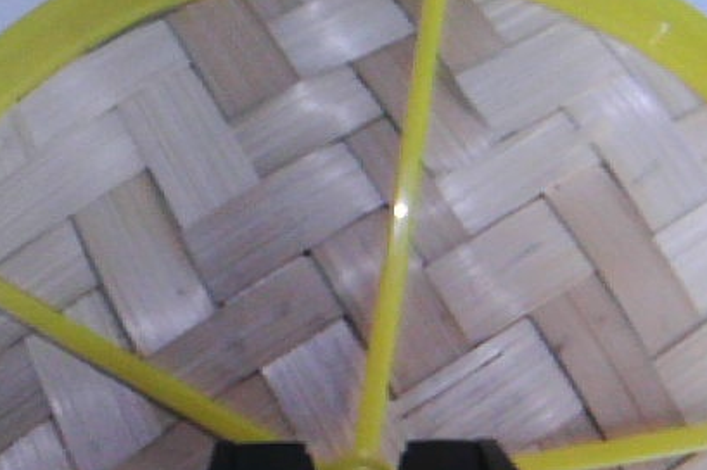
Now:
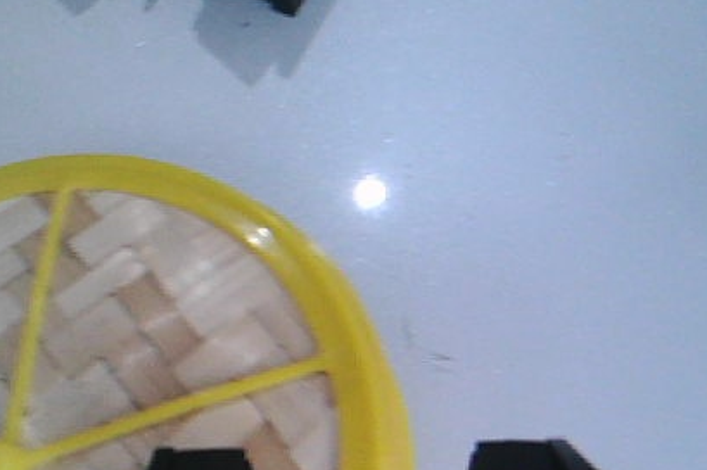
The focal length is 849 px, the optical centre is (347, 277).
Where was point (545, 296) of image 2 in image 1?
out of view
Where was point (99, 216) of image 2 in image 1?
[506, 42]
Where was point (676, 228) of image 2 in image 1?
out of view
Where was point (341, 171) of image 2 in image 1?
hidden
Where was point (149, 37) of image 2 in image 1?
out of view
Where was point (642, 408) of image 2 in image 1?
out of view
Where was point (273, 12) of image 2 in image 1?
out of view
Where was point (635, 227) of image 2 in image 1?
out of view
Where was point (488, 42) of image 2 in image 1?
out of view
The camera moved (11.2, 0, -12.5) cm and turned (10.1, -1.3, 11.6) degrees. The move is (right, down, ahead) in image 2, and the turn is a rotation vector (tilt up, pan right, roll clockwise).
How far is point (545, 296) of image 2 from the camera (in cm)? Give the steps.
Match in image 1: out of view, so can't triangulate
Estimated depth ≈ 44.5 cm
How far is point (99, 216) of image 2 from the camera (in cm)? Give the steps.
Match in image 1: (506, 42)
Lens distortion: small
With the camera's turn undone = (506, 42) rotated by (-10.1, 1.3, -11.6) degrees = (486, 168)
Parallax in x = 486 - 99 = 387 px
Pixels from centre = 486 - 347 = 139 px
Depth = (focal length · move right - pixels from centre · move ahead) / parallax = (849 · 11.2 - 139 · (-12.5)) / 387 = (9508.8 - (-1737.5)) / 387 = 11246.3 / 387 = 29.1 cm
